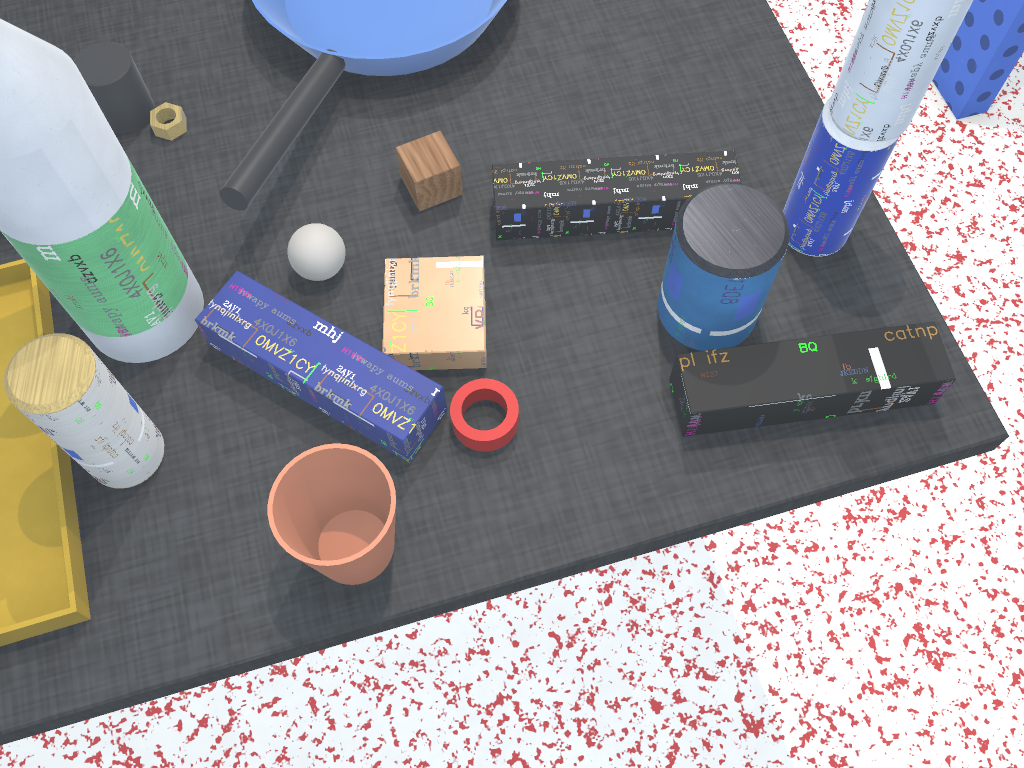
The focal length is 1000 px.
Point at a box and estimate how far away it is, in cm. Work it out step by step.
Location: (809, 378)
Endpoints: (673, 396), (948, 360)
Size in the image = sqrt((948 - 673)**2 + (396 - 360)**2) = 277 px
True size ~ 18.8 cm
Distance = focal length * true size / size in the image = 1000 * 18.8 / 277 = 67.9 cm
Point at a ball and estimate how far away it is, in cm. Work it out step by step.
Location: (316, 252)
Endpoints: (296, 231), (337, 272)
Size in the image = sqrt((337 - 296)**2 + (272 - 231)**2) = 58 px
True size ~ 4.2 cm
Distance = focal length * true size / size in the image = 1000 * 4.2 / 58 = 72.4 cm
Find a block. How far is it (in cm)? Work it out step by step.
Location: (429, 170)
Endpoints: (418, 139), (442, 202)
Size in the image = sqrt((442 - 418)**2 + (202 - 139)**2) = 67 px
True size ~ 5.1 cm
Distance = focal length * true size / size in the image = 1000 * 5.1 / 67 = 76.1 cm
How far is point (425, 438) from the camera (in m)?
0.706
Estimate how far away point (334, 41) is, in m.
0.868
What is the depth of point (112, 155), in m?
0.591
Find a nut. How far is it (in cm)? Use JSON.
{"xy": [165, 115], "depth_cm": 83.3}
